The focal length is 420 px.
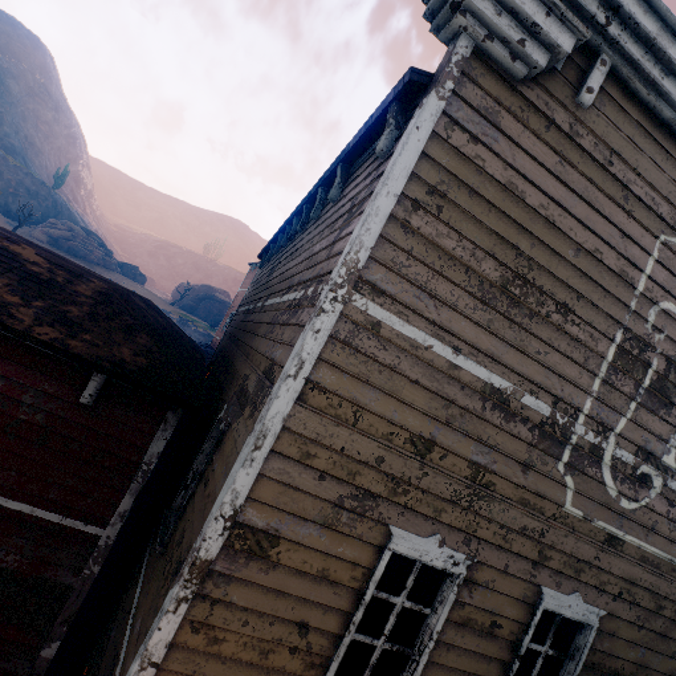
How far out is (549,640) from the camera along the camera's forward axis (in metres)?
4.59

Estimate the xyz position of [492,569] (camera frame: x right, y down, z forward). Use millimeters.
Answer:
(1587, 2374, 4266)

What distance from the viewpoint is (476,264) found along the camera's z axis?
404cm

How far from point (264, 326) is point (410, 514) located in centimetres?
356

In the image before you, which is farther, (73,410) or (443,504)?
(73,410)

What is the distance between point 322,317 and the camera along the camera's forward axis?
359cm

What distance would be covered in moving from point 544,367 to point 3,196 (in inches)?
2519

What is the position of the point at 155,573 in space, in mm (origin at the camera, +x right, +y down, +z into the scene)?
(-1998, 2589, 4622)

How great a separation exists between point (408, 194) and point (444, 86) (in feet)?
3.34

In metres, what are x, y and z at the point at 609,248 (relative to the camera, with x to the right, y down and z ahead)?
(2.91, -0.95, 4.53)

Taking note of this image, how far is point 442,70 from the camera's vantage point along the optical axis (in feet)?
12.6

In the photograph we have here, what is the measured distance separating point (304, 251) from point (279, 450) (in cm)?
365

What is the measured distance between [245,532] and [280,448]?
29.4 inches

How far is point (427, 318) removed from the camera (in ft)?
12.9

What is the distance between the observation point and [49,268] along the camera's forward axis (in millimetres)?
6958

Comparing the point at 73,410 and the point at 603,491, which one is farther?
the point at 73,410

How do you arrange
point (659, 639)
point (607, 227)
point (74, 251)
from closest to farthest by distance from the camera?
point (607, 227) < point (659, 639) < point (74, 251)

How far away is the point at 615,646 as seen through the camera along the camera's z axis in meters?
4.83

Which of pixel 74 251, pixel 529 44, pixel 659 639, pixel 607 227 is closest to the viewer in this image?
pixel 529 44

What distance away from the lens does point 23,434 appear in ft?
18.1

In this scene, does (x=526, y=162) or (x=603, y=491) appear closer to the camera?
(x=526, y=162)

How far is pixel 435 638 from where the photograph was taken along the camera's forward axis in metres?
4.05

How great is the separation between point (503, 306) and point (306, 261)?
8.80 ft
